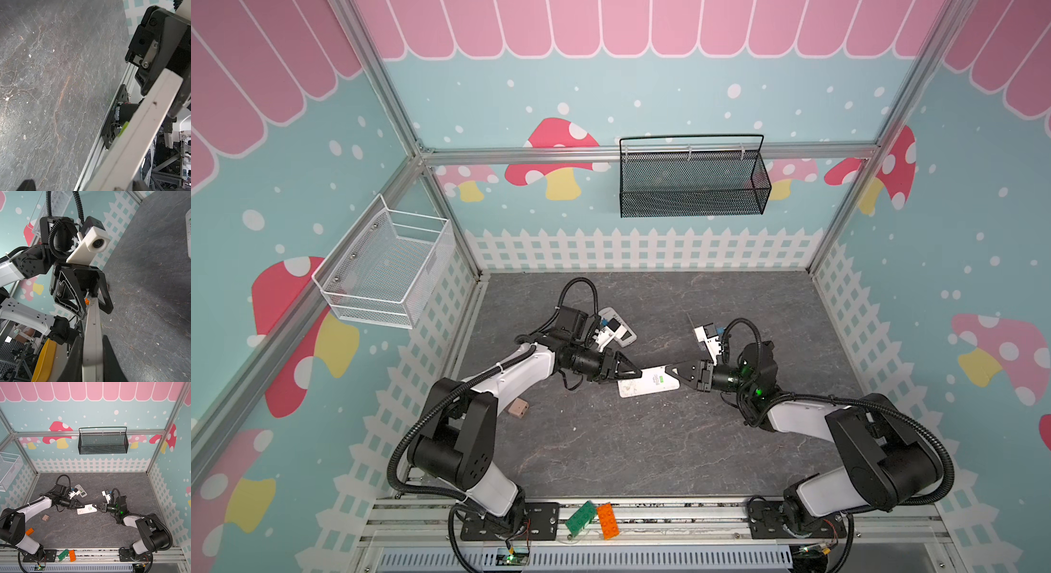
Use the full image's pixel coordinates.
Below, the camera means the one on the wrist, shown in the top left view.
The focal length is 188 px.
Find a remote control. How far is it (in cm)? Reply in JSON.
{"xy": [130, 143], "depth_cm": 9.7}
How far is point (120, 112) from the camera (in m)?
0.501
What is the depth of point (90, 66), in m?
0.410
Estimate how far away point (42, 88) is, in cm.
27.7
